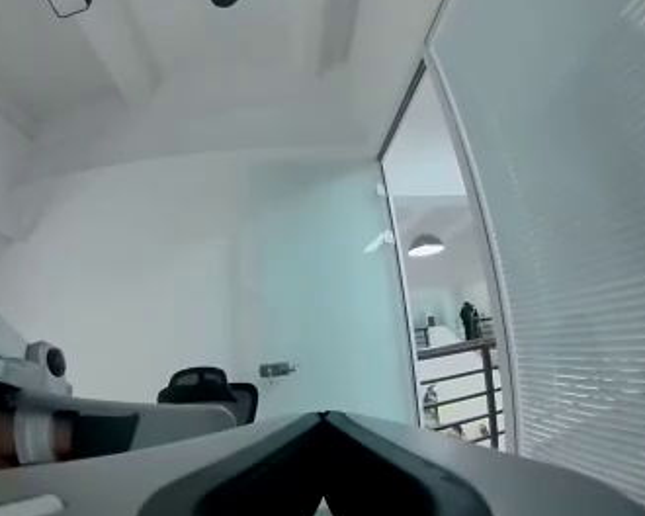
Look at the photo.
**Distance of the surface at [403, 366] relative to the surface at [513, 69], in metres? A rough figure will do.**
~1.6 metres

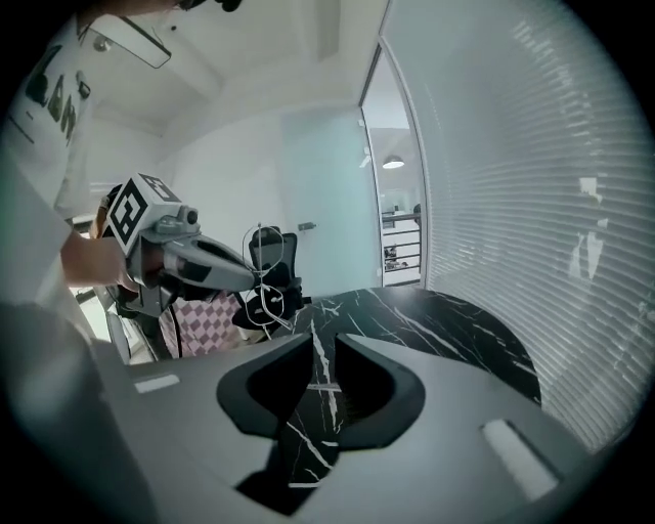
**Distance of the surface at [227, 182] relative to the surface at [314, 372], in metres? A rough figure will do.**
~2.1 metres

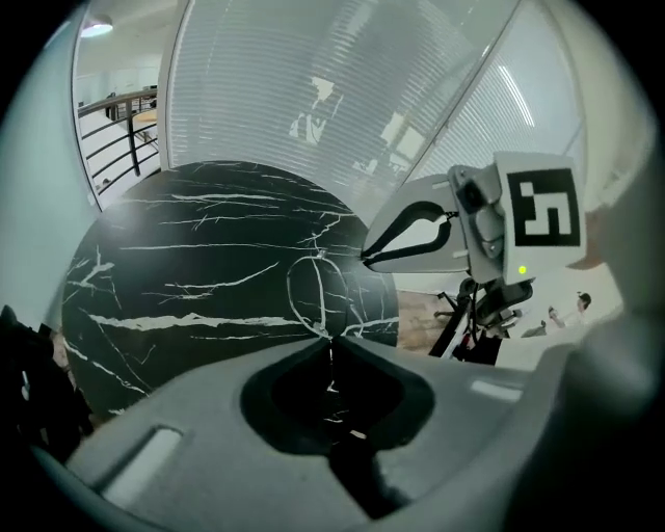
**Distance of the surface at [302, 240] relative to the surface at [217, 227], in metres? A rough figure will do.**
~0.2 metres

